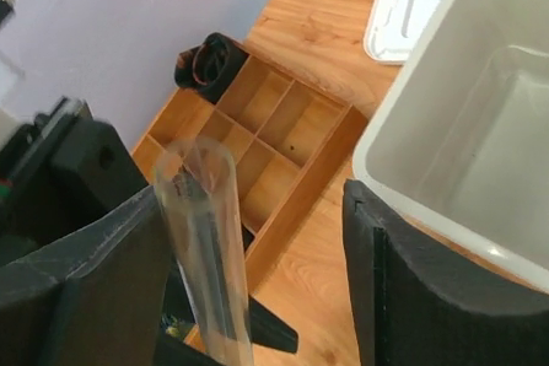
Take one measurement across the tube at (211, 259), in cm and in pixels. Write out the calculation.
Physical size ≈ 1.8 cm
Edges: (178, 263), (243, 256)
Size in the image = sqrt((243 - 178)^2 + (263 - 256)^2) = 65 px
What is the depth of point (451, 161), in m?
0.52
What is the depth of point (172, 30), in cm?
74.3
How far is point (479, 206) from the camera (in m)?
0.50
